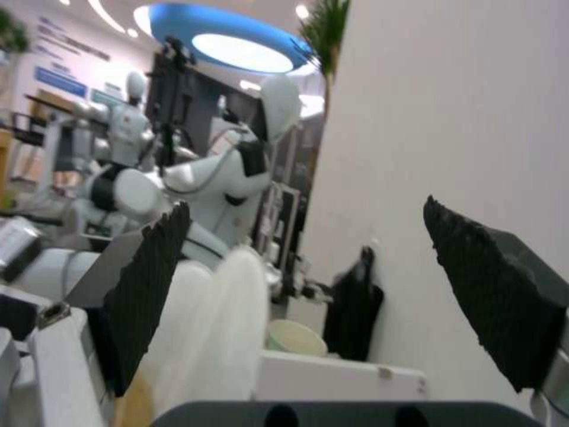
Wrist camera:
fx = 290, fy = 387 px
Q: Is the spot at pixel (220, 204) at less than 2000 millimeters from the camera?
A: yes
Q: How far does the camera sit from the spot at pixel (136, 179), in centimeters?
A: I'd say 74.1 centimeters.
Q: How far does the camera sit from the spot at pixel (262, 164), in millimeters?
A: 880 millimeters.
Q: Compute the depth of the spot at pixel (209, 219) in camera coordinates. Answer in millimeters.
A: Maybe 910 millimeters.
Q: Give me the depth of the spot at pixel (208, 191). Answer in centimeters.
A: The depth is 84.1 centimeters.
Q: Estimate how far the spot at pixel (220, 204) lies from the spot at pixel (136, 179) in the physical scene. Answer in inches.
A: Roughly 10.2 inches in a straight line.
